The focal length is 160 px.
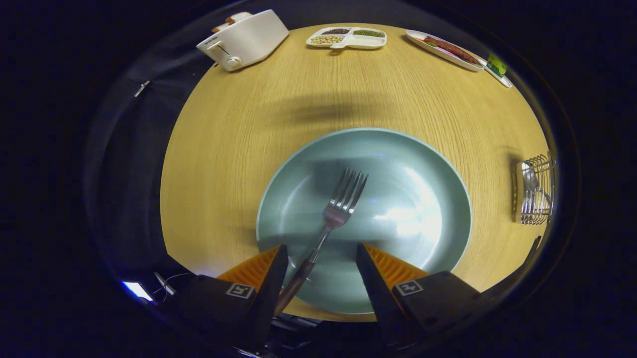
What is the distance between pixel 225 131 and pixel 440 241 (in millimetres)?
335

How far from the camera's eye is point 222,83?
0.251 meters

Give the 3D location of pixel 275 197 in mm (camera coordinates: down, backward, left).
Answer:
(13, -156, 46)

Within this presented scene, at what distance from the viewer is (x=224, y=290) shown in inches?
2.25

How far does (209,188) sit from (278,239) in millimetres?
147

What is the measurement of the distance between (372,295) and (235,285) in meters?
0.090

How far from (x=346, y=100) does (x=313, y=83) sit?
66 millimetres

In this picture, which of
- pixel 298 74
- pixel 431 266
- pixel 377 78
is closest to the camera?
pixel 431 266

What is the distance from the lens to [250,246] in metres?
0.181

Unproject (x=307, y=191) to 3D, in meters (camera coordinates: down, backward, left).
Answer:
(0.006, -0.162, 0.015)

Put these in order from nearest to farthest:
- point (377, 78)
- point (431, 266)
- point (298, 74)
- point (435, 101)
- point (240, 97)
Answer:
1. point (431, 266)
2. point (435, 101)
3. point (377, 78)
4. point (298, 74)
5. point (240, 97)

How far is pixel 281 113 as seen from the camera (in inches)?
7.56

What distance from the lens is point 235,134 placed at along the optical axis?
20.6 centimetres

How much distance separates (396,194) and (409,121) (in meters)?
0.099

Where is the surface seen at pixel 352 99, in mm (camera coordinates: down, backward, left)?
(-123, -173, -37)

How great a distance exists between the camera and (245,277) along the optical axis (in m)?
0.083

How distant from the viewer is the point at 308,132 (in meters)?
0.179

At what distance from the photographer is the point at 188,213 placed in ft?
0.705

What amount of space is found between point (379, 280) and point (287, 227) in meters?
0.110

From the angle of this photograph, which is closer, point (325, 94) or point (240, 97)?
point (325, 94)

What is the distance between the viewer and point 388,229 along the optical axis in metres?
0.145

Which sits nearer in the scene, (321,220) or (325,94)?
(321,220)

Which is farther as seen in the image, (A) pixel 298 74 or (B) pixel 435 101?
(A) pixel 298 74
